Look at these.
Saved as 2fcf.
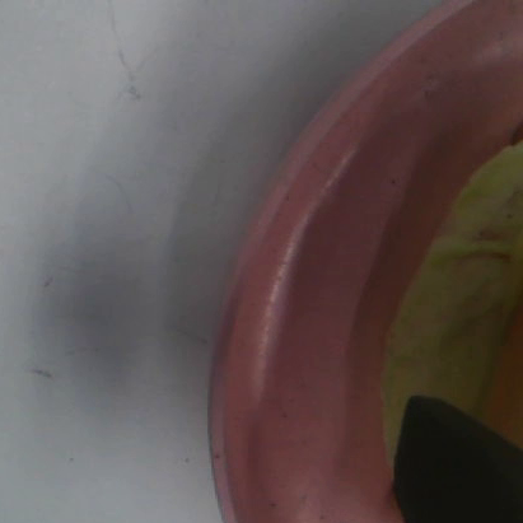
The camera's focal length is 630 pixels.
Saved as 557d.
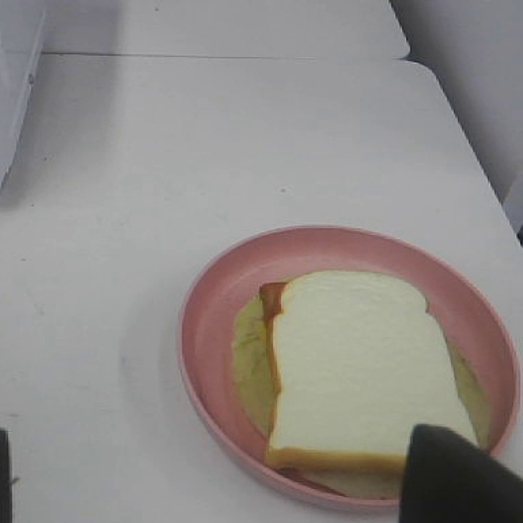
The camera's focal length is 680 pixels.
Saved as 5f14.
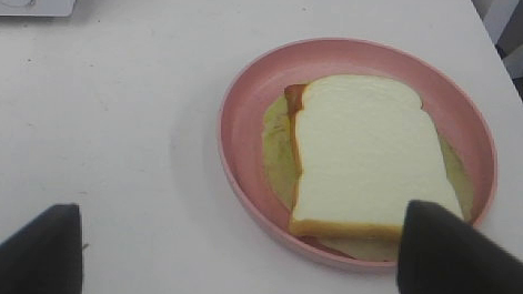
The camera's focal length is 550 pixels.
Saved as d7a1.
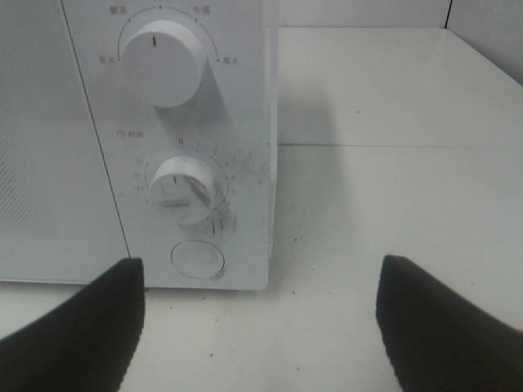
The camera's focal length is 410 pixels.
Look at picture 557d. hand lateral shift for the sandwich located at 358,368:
Right: 8.9 cm.
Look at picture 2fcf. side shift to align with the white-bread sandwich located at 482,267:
Right: 7.3 cm.
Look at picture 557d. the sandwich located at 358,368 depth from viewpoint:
37.8 cm.
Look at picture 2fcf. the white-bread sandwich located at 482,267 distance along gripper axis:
3.9 cm.
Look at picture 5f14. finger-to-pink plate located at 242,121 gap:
32.2 cm.
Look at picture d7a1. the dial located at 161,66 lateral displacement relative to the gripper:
Left: 4.4 cm.
